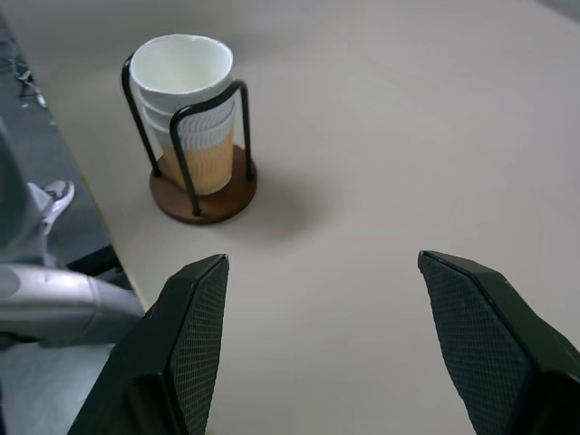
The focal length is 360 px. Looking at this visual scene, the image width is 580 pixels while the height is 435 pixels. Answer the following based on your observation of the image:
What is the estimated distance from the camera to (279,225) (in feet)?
1.093

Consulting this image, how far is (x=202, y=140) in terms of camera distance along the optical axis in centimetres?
26.2

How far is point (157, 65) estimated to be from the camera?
247mm

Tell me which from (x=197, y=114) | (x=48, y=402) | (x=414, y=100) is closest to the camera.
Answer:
(x=197, y=114)

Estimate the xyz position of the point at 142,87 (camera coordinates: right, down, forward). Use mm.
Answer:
(-92, -86, 228)

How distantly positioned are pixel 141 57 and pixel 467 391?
0.262 meters

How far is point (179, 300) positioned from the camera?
72 millimetres

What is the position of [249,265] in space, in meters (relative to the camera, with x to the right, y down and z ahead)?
(-0.030, 0.040, 0.309)

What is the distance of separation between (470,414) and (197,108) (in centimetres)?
21.6

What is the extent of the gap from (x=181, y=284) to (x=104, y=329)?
20.11 inches

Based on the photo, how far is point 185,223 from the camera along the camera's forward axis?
0.328 m

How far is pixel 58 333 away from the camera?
0.457 m

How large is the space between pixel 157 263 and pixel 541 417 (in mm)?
289

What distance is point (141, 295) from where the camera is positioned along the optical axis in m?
0.290

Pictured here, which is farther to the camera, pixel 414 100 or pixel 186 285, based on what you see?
pixel 414 100

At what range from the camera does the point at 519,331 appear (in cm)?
6.4

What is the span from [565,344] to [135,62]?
0.873 ft

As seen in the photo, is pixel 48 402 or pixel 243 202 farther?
pixel 48 402

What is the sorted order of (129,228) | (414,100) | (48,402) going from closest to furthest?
(129,228), (414,100), (48,402)

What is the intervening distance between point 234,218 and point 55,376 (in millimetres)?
962

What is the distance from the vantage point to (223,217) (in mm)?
328

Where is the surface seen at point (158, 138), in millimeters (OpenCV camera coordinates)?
(-97, -63, 273)

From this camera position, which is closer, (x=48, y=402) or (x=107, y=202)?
(x=107, y=202)
